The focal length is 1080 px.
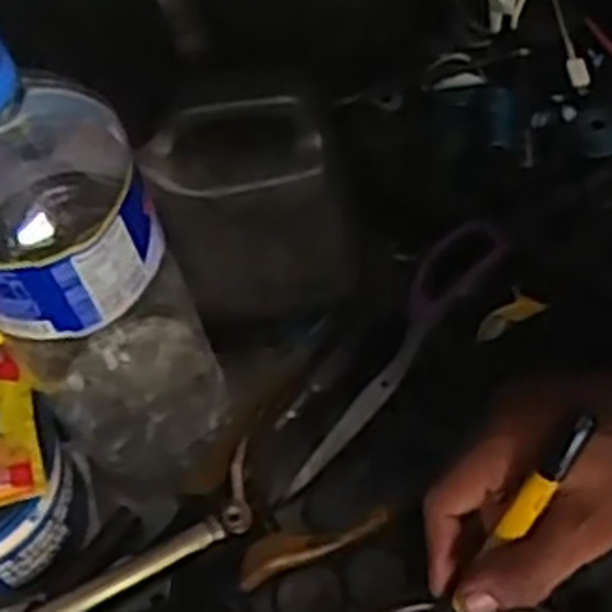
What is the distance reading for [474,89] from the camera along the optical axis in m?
0.667

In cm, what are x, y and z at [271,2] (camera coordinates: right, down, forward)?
(-1.9, -16.5, 58.6)

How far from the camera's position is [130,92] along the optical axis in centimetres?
50.0

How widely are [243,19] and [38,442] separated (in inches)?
9.59

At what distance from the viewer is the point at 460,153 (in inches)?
25.00

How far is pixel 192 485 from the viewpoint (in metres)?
0.624

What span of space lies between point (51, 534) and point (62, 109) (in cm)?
23.1

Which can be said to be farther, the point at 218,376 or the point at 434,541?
the point at 218,376

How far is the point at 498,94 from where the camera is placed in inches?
25.14

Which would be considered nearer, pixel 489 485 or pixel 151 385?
pixel 489 485

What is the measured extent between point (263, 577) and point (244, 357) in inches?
5.26

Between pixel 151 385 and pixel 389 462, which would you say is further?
pixel 151 385

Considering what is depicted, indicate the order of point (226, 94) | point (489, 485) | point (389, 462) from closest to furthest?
point (489, 485), point (226, 94), point (389, 462)

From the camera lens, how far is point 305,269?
23.84 inches

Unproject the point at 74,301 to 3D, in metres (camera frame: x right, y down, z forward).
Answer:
(-0.094, -0.002, 0.449)

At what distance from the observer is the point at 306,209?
1.825 feet

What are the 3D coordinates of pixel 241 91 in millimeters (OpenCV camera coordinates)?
(-30, -102, 512)

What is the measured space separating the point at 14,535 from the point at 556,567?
0.265 m

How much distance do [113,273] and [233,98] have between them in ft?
0.367

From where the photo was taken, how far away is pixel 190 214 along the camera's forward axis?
0.557 metres

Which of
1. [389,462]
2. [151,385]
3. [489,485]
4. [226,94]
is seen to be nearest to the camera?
[489,485]

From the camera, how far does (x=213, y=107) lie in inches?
20.08

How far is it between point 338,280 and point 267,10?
0.155 metres
